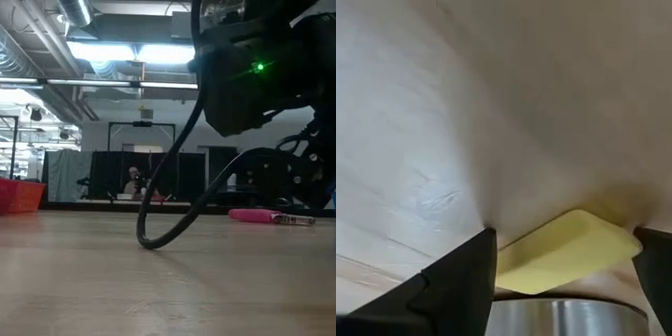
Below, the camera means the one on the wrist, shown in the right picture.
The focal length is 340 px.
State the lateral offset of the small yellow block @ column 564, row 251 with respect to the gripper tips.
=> left: 0.002 m
